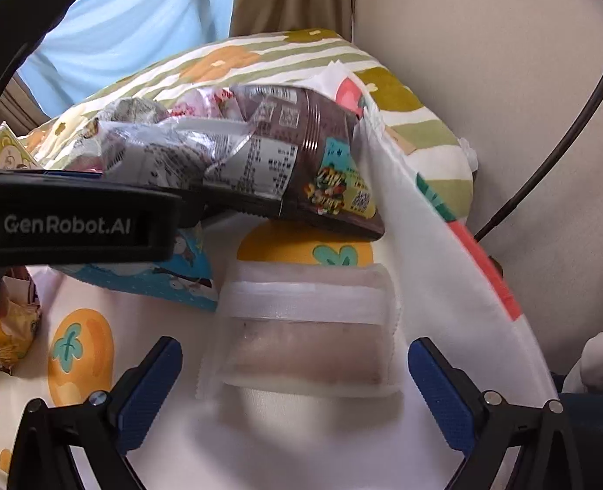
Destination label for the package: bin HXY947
need distance the spot near (293, 468) to the spot at (196, 63)
Round it. Answer in a sentence.
The distance is about 1.10 metres.

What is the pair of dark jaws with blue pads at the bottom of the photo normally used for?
Gripping and picking up objects

Is it the spot near (293, 468) or the spot at (501, 344) that's farther from the camera? Answer in a sentence.
The more distant is the spot near (293, 468).

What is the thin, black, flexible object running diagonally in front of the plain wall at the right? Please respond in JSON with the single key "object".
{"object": "cable"}

Give me the depth of the spot at (389, 101). Round it. Answer in a sentence.
The depth is 0.52 metres.

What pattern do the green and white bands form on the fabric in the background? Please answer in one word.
Stripes

What's the camera's distance to the spot at (165, 427)? Round it. Answer in a sentence.
It's about 0.12 metres away.

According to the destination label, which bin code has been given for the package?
HXY947

